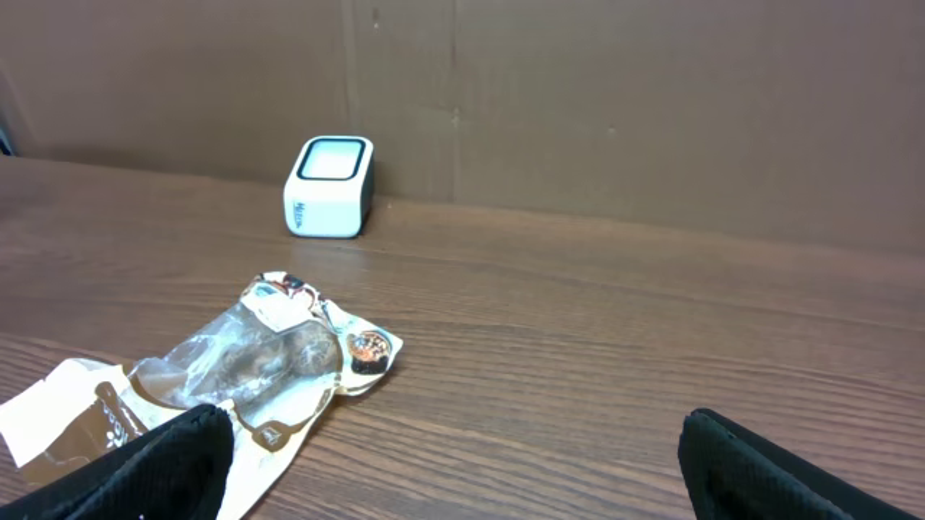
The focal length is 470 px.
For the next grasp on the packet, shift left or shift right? left
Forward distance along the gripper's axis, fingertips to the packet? 0.198 m
